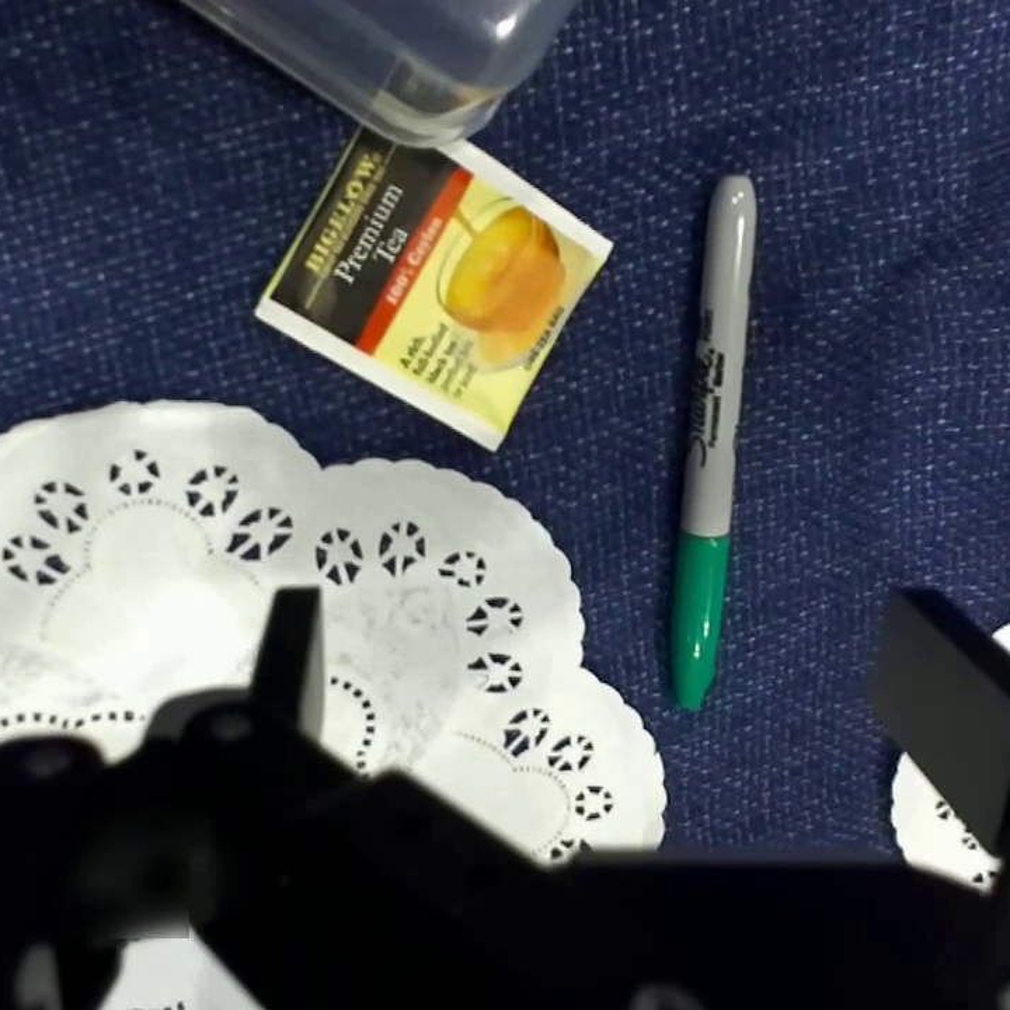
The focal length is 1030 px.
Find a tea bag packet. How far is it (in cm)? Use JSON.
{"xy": [436, 289], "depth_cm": 22.9}
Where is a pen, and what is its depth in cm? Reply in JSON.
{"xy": [713, 436], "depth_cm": 24.2}
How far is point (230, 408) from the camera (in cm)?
22.9
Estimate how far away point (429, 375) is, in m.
0.23
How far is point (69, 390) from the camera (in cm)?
22.4
